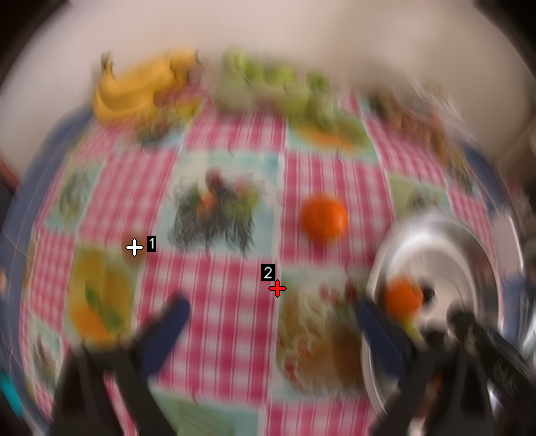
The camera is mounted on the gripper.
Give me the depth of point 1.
15.0 centimeters

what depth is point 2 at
16.4 centimeters

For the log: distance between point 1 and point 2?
12.9 centimeters

